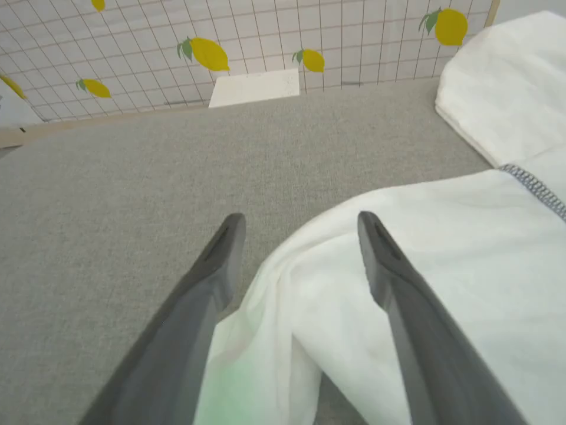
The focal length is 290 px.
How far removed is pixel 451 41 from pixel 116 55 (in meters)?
0.837

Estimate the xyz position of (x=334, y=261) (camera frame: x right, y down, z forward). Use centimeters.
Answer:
(2.7, 2.6, 15.5)

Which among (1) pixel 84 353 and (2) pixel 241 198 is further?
(2) pixel 241 198

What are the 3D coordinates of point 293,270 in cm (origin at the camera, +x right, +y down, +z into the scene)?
(0.5, 2.9, 14.8)

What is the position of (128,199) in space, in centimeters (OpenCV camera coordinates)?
(-11.7, -1.0, 21.8)

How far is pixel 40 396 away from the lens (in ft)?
0.472

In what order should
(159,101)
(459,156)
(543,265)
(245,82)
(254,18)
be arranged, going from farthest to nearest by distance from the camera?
(159,101) > (245,82) > (254,18) > (459,156) > (543,265)

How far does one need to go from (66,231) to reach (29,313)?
6.0 centimetres

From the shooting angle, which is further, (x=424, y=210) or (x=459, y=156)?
(x=459, y=156)

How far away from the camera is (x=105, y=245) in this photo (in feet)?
0.636

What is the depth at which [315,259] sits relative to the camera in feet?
0.503

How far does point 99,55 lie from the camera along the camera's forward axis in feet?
2.328

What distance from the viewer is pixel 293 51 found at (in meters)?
0.700

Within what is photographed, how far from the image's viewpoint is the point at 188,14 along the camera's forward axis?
63.5cm

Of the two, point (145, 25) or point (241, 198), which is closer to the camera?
point (241, 198)

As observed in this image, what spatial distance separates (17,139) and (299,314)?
1.212 metres

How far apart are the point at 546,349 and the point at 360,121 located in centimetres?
18.7

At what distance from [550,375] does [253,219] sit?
0.540ft

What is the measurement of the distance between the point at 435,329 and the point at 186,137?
249 millimetres

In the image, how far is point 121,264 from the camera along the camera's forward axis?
0.599 ft

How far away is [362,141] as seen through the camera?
21.9 centimetres

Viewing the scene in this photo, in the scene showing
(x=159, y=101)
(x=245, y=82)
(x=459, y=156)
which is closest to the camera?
(x=459, y=156)

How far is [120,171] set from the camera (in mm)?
242
